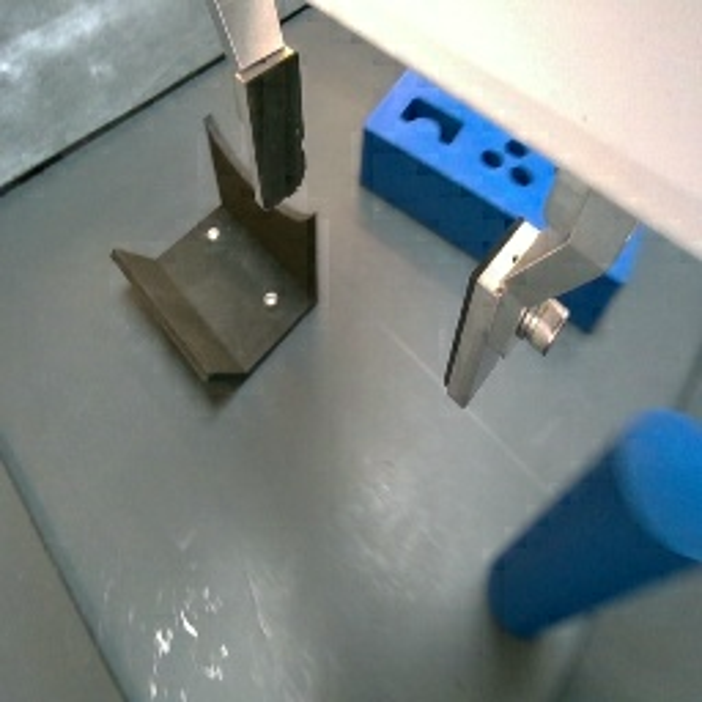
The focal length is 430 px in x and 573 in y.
depth at the spot at pixel (388, 352) (inches)	13
the spot at pixel (601, 511) to the spot at pixel (423, 160) straight line (inches)	10
camera depth of the spot at pixel (420, 610) (inches)	10
the spot at pixel (388, 352) to the spot at pixel (420, 610) dist (inches)	6
more remote of the spot at pixel (601, 511) and the spot at pixel (423, 160)	spot at pixel (423, 160)
depth at the spot at pixel (601, 292) (inches)	13
closer to camera (the spot at pixel (28, 212) vs the spot at pixel (294, 149))	spot at pixel (294, 149)
